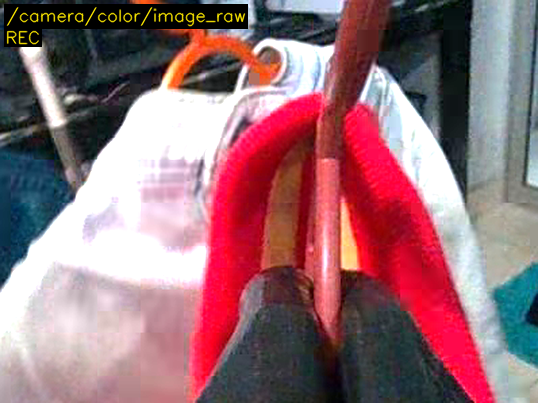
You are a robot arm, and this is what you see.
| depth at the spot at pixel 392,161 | 120 millimeters |
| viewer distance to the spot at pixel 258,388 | 63 millimeters |
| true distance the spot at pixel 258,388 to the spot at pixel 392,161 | 71 millimeters |
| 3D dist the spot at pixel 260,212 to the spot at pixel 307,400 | 72 millimeters |
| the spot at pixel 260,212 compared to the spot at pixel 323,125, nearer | the spot at pixel 323,125 |
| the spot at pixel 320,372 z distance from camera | 67 millimeters |
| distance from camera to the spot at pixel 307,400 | 62 millimeters |
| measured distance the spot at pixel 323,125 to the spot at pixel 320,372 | 52 millimeters |
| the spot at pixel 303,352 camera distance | 68 millimeters |
